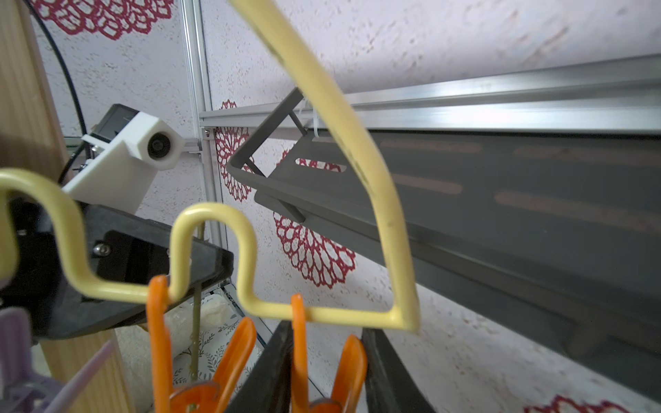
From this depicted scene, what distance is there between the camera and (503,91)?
0.133 meters

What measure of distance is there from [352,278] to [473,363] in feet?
0.484

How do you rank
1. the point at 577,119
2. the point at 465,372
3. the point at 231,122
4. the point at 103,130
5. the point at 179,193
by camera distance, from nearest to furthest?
the point at 577,119
the point at 103,130
the point at 465,372
the point at 231,122
the point at 179,193

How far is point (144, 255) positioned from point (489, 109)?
0.235 m

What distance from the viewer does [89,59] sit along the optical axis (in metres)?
0.439

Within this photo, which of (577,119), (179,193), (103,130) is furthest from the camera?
(179,193)

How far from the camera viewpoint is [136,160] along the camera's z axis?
0.174 meters

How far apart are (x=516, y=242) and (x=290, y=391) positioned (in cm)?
10.8

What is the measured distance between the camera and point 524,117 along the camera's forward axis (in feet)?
0.423

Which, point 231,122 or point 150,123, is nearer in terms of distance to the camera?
point 150,123

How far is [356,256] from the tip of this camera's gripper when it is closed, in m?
0.207

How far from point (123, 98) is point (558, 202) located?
68.3cm

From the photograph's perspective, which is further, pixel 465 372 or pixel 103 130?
pixel 465 372

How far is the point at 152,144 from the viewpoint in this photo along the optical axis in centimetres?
17.5

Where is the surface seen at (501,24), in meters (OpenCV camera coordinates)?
(0.115, -0.110, 0.153)

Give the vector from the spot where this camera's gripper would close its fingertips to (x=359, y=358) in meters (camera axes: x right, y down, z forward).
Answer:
(0.011, 0.003, -0.011)

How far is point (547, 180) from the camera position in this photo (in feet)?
0.368

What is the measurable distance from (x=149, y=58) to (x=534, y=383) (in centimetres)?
75.9

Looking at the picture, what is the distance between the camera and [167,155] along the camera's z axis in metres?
0.186

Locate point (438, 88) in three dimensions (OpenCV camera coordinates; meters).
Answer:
(0.076, -0.073, 0.158)

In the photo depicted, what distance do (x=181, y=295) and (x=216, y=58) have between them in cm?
54.1

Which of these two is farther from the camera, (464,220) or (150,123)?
(150,123)

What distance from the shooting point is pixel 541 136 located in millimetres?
129

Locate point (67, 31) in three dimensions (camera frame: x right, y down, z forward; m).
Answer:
(-0.469, -0.287, 0.415)

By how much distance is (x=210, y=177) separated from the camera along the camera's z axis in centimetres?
60.7

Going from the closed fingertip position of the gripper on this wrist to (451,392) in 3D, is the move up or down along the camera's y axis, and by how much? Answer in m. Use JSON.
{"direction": "down", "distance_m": 0.130}

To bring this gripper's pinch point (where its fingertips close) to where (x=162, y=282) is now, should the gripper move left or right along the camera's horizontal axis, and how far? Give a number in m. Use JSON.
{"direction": "left", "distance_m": 0.071}
